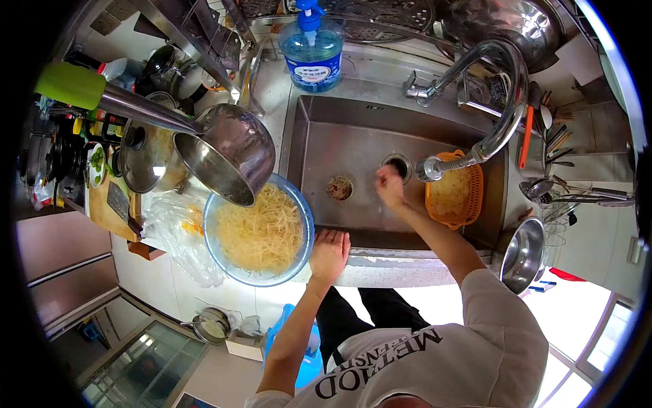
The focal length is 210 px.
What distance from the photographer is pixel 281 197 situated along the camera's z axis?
1.375 ft

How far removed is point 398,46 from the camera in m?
0.398

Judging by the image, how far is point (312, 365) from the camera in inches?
32.76

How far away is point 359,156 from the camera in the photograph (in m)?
0.666

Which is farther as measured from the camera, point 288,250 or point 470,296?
point 288,250

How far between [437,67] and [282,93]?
0.424 meters

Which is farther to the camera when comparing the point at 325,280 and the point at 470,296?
the point at 325,280

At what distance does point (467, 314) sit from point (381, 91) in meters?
0.502

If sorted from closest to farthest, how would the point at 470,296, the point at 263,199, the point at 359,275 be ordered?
the point at 470,296 → the point at 263,199 → the point at 359,275

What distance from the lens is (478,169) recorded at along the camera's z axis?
1.936 ft

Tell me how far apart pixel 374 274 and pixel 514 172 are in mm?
565

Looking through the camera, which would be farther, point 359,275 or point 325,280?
point 359,275

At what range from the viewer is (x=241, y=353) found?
1045 millimetres

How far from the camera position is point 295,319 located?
0.363 metres

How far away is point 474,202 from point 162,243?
3.329 feet

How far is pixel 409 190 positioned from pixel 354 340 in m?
0.545

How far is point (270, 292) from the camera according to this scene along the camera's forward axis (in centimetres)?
131.4

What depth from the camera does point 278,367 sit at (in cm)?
29.0

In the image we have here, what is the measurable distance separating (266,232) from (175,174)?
0.285m

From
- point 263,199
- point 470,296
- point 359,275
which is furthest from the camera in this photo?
point 359,275

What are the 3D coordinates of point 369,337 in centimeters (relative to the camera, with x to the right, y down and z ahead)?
(9.3, 36.9, 45.5)

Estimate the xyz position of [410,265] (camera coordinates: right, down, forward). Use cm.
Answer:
(19.8, 17.5, 49.5)

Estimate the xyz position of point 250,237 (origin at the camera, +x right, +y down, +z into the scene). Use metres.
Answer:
(-0.156, 0.073, 0.360)
